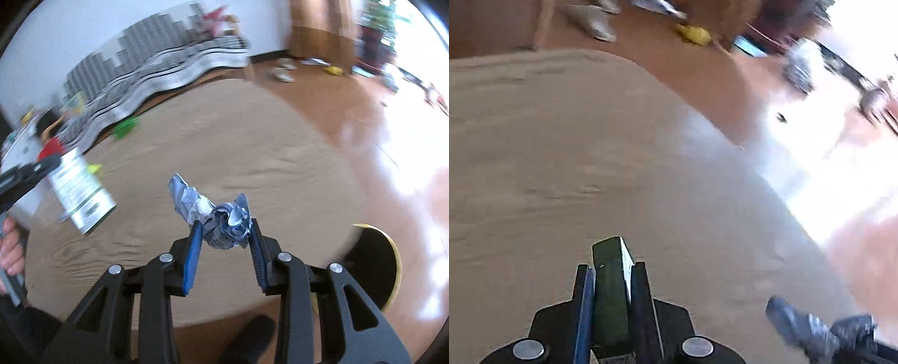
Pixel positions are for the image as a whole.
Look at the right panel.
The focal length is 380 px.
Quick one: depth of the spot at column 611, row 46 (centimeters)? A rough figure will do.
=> It's 147 cm away.
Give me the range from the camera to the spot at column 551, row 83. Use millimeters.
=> That's 413 mm.
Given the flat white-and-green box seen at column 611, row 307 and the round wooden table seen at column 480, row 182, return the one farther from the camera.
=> Farther: the round wooden table
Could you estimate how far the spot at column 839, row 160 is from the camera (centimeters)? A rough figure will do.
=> About 174 cm.
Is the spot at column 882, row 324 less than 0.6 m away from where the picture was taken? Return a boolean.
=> false
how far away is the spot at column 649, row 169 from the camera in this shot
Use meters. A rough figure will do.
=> The depth is 0.39 m.
